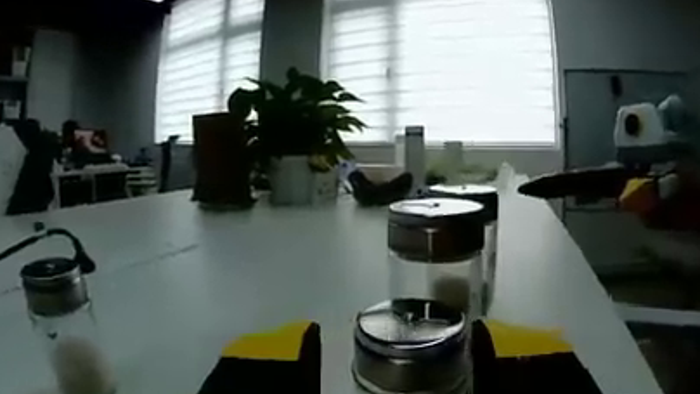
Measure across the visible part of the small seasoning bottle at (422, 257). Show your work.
Physical span ≈ 4.9 cm
Edges: (390, 256), (481, 259)
Span in the image = √((481 − 390)² + (259 − 256)²) = 91 px
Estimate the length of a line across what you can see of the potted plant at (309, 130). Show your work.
Physical span ≈ 29.4 cm
Edges: (250, 154), (350, 114)
Span in the image = √((350 − 250)² + (154 − 114)²) = 108 px
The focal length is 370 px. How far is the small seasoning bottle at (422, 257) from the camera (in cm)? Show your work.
Distance = focal length × physical span / span in the image = 370 × 4.9 / 91 = 19.9 cm
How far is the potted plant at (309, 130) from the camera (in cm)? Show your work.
Distance = focal length × physical span / span in the image = 370 × 29.4 / 108 = 100.7 cm
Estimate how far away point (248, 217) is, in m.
0.754
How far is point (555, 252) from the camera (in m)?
0.492
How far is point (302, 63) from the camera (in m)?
2.871
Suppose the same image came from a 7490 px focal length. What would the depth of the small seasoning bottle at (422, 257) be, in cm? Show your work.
Distance = focal length × physical span / span in the image = 7490 × 4.9 / 91 = 403.3 cm
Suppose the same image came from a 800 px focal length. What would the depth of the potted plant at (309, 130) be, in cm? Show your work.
Distance = focal length × physical span / span in the image = 800 × 29.4 / 108 = 217.8 cm
